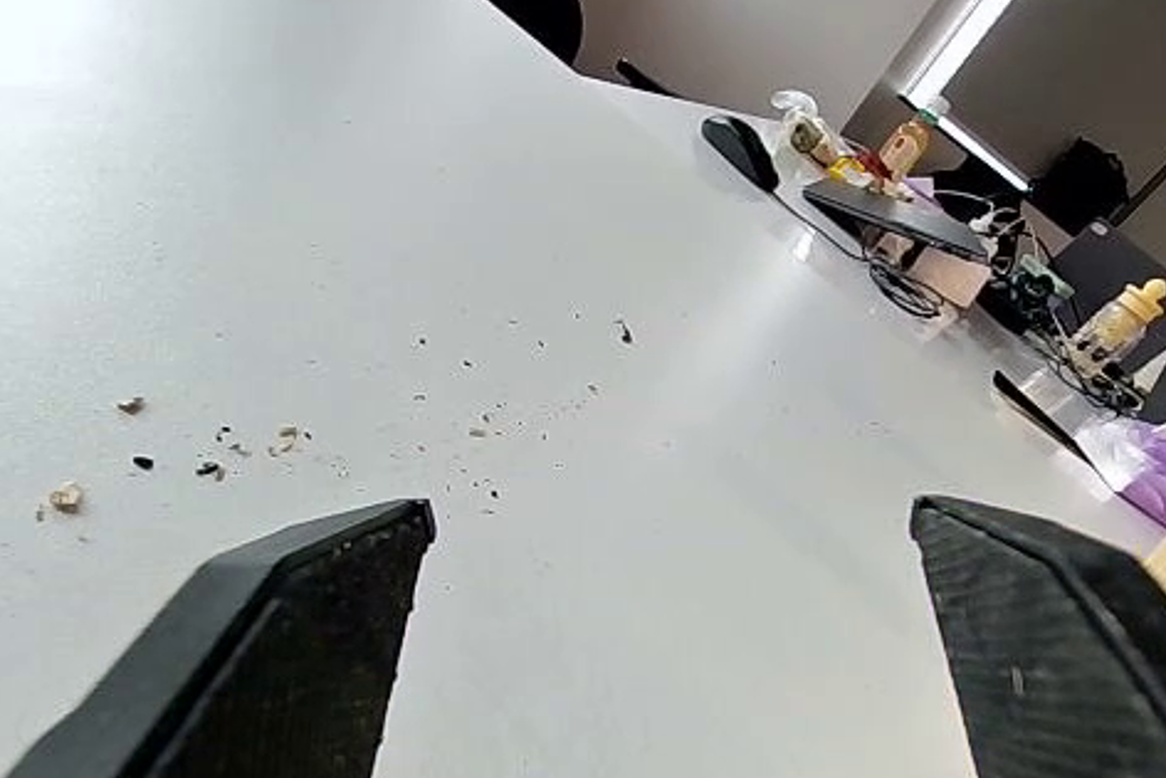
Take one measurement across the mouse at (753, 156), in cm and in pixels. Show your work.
True size ≈ 9.6 cm
Edges: (710, 117), (779, 180)
Size in pixels = sqrt((779 - 710)^2 + (180 - 117)^2) = 93 px
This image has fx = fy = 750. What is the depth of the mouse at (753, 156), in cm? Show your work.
Depth = focal length * true size / size in pixels = 750 * 9.6 / 93 = 77.4 cm
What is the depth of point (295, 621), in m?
0.068
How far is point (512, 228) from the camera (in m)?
0.311
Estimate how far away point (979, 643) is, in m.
0.083
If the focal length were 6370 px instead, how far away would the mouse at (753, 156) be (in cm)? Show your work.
Depth = focal length * true size / size in pixels = 6370 * 9.6 / 93 = 657.5 cm
